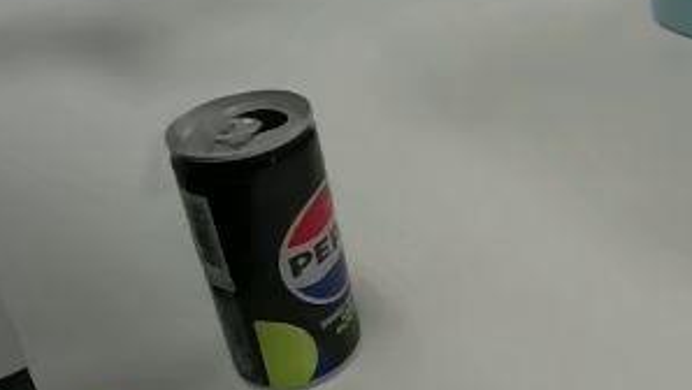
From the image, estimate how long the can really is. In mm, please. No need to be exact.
114
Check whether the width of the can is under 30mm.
no
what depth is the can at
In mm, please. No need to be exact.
316
